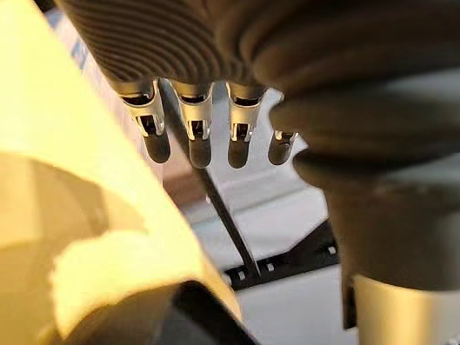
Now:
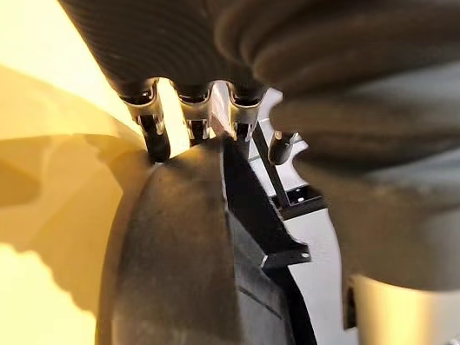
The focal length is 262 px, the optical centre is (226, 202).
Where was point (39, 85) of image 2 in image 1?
out of view
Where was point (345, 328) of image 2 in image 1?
on the gripper
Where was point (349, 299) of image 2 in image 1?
on the gripper
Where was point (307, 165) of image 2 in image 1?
on the gripper
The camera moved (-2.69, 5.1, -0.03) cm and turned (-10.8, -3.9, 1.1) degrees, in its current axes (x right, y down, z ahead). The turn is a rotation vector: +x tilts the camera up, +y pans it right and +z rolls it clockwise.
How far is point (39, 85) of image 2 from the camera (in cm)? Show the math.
In image 1: out of view, so can't triangulate
Depth by eye ≈ 12.5 cm
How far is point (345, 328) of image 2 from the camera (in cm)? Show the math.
In image 1: it moves with the camera, so can't triangulate
Depth by eye ≈ 6.9 cm
